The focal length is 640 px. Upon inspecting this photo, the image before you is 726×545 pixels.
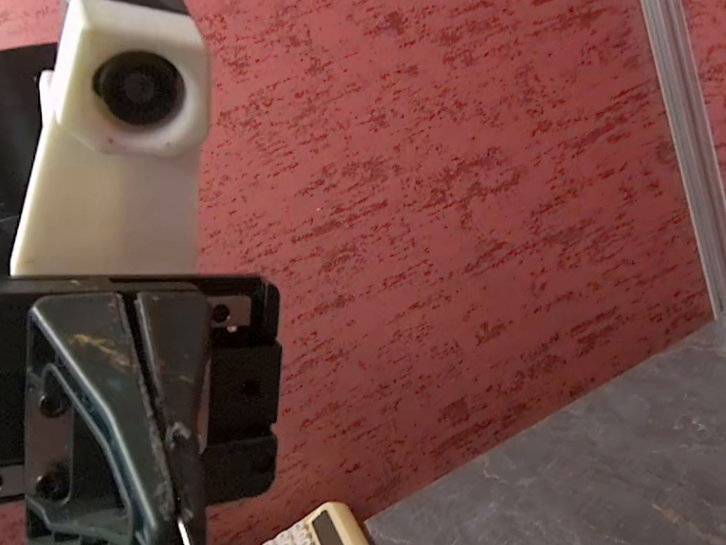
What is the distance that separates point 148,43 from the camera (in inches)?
6.63

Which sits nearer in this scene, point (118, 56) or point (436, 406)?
point (118, 56)

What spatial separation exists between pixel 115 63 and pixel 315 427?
652mm

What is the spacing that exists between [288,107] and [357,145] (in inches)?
3.28

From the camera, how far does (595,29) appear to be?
0.758 m

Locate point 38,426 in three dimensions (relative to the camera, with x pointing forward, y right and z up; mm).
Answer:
(182, -83, -38)

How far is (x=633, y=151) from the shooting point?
0.796 metres

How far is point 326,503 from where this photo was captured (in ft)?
2.523

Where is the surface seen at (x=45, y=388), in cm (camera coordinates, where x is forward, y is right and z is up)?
(17.7, -7.9, -2.8)

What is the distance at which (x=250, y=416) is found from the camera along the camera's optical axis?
224 mm

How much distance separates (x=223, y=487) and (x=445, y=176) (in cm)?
58.5

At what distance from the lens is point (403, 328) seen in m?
0.781

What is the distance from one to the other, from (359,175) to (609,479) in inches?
16.18

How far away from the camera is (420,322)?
783 mm

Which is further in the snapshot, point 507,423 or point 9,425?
point 507,423

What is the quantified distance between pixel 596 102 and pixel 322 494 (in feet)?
1.870

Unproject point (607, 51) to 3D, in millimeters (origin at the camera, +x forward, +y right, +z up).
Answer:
(767, 311, 261)

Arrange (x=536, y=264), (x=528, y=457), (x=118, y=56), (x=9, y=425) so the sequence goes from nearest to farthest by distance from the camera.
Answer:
(x=118, y=56)
(x=9, y=425)
(x=528, y=457)
(x=536, y=264)

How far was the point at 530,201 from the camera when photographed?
0.782m

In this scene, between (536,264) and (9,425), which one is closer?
(9,425)

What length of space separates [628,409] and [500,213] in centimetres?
26.8

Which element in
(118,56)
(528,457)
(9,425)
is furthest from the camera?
(528,457)

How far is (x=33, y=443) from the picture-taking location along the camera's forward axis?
183 mm
